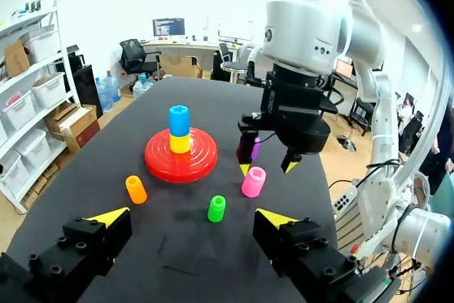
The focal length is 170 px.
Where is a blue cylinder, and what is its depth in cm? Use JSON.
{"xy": [180, 113], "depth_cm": 33.1}
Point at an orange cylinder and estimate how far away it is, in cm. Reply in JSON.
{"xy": [133, 182], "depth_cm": 29.8}
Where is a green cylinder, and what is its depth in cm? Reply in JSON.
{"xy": [217, 204], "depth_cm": 26.5}
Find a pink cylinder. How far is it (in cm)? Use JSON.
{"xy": [255, 177], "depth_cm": 30.6}
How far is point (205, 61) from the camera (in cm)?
271.7
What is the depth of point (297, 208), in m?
0.305
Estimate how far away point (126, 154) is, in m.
0.435
